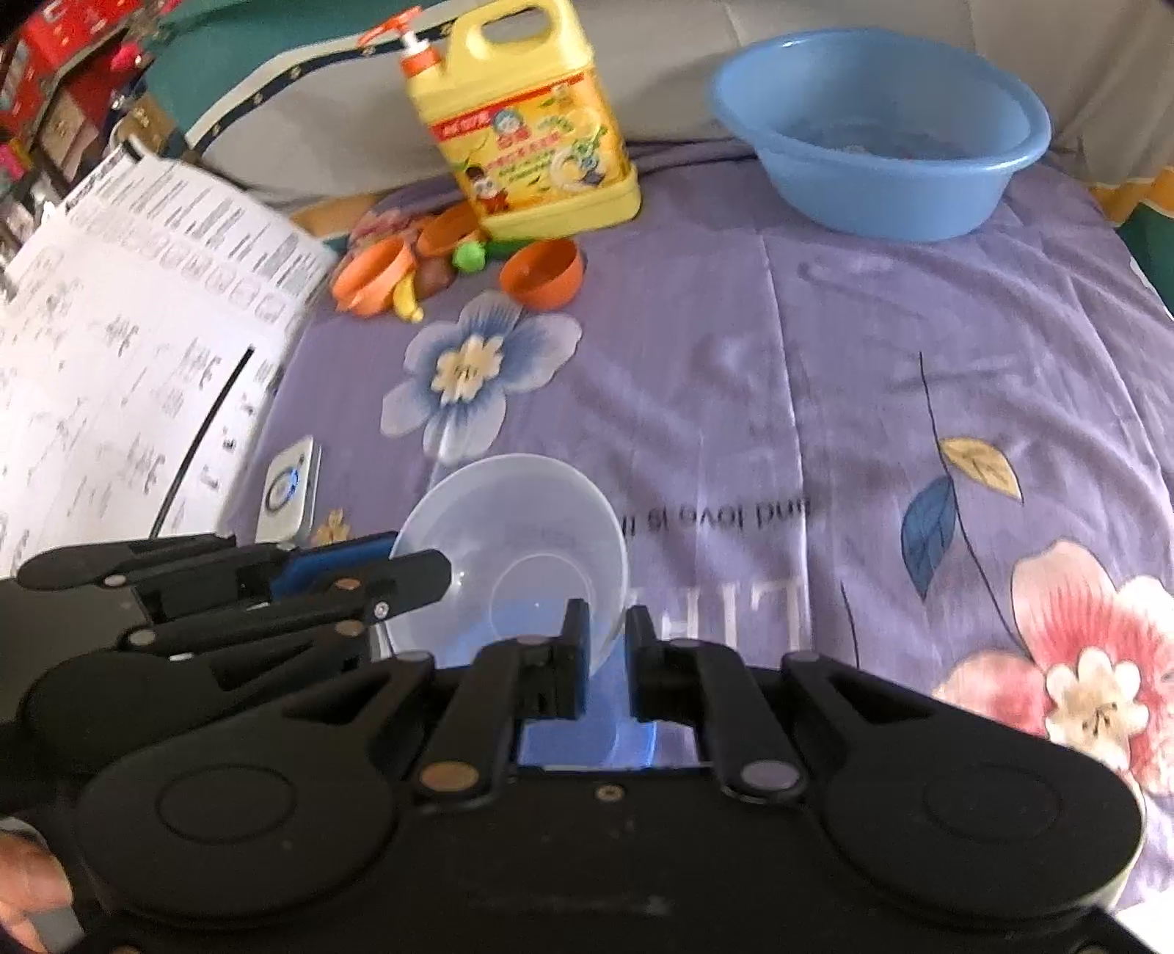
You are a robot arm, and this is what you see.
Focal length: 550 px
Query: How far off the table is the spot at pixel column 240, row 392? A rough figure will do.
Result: 19 millimetres.
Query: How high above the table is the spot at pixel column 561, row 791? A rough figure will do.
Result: 192 millimetres.
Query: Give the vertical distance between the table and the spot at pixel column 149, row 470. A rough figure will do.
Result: 69 millimetres.
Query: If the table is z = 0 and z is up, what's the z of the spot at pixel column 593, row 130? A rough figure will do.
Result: 93 millimetres.
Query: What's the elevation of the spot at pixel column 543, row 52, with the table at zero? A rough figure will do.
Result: 172 millimetres.
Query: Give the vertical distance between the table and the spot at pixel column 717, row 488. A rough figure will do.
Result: 0 millimetres.
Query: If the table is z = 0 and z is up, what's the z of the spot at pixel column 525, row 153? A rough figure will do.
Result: 93 millimetres.
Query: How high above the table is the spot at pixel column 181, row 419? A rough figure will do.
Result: 62 millimetres.
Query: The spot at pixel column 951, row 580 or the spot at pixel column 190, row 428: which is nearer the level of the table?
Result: The spot at pixel column 951, row 580.
